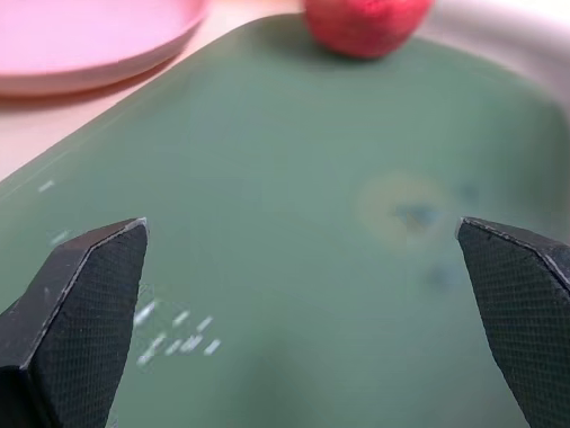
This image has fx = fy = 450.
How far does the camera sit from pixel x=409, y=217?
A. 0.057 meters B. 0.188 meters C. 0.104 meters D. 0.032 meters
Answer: B
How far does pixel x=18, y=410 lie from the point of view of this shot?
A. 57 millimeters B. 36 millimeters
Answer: A
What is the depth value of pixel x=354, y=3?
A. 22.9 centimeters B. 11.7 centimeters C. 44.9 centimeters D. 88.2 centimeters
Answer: A
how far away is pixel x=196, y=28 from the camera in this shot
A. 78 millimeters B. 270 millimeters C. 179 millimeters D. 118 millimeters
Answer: B
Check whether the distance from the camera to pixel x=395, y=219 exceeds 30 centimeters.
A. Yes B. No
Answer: B
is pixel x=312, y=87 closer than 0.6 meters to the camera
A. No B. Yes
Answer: B
